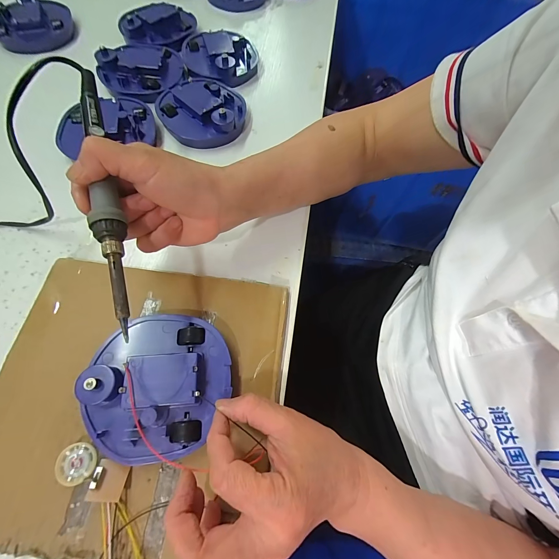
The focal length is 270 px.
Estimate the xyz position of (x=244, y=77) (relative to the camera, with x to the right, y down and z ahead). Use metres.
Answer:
(-0.049, -0.286, 0.384)

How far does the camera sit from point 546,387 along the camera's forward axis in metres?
0.161

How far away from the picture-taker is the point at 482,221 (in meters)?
0.206

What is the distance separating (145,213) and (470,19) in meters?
1.032

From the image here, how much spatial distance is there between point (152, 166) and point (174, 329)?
0.417ft

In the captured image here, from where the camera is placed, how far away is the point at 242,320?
0.251 meters

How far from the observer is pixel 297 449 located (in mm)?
179

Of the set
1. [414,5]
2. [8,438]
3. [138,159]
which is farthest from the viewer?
[414,5]

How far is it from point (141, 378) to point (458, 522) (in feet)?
0.861

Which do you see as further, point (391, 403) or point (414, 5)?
point (414, 5)

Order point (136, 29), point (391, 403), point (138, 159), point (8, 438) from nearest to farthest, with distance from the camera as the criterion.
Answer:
point (138, 159), point (8, 438), point (391, 403), point (136, 29)

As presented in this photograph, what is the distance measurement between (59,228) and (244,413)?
268 mm

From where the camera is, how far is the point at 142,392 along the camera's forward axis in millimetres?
200

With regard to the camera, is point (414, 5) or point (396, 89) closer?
point (414, 5)

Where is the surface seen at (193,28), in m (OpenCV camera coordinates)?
(-0.129, -0.375, 0.405)

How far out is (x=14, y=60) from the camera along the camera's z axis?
386mm

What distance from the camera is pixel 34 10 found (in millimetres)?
377

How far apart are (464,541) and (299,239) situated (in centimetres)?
27.7

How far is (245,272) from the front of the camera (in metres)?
0.277

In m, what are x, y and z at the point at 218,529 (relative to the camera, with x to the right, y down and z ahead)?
(-0.034, 0.140, 0.152)

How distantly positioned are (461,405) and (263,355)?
16.1 cm

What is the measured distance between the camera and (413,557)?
0.186 m

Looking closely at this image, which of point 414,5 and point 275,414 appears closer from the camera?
point 275,414
